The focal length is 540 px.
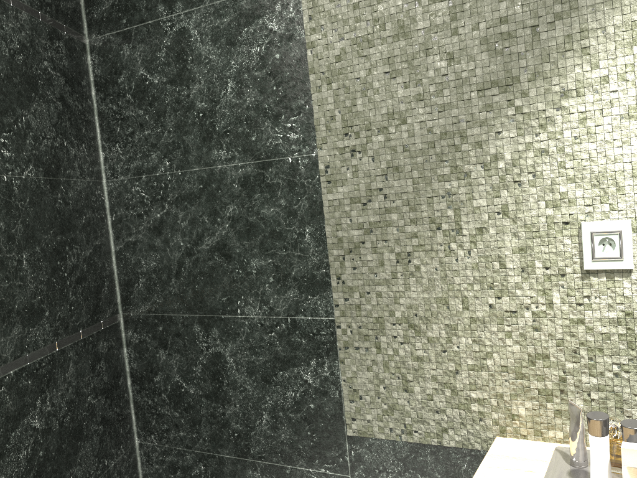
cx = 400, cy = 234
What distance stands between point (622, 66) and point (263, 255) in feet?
4.20

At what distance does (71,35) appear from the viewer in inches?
81.5

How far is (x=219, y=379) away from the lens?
6.78 feet

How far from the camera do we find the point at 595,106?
1.42 metres

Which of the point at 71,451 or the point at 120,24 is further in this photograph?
the point at 120,24

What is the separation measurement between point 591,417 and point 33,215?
1.77 m

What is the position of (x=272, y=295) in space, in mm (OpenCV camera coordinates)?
(-450, 215, 1919)

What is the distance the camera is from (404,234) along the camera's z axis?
66.2 inches

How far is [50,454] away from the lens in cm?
173

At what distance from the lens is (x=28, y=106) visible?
178 cm

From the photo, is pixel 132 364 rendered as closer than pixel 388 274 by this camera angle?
No

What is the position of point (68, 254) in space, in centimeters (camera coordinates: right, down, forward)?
(-118, 7, 193)

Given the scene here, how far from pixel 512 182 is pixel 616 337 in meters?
0.50

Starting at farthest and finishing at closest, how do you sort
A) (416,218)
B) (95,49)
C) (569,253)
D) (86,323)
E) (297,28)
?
1. (95,49)
2. (86,323)
3. (297,28)
4. (416,218)
5. (569,253)

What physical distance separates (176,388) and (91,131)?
1.08 meters

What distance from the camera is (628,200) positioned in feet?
4.61

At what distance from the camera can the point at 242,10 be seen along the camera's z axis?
185 centimetres

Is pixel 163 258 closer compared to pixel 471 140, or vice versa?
pixel 471 140

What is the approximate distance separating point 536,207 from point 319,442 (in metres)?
1.11

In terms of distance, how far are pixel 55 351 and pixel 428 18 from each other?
63.4 inches

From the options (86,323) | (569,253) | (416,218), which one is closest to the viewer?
(569,253)

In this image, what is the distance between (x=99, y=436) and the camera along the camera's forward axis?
2.02 metres

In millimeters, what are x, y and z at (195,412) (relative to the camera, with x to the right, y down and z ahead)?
(-804, 699, 2136)
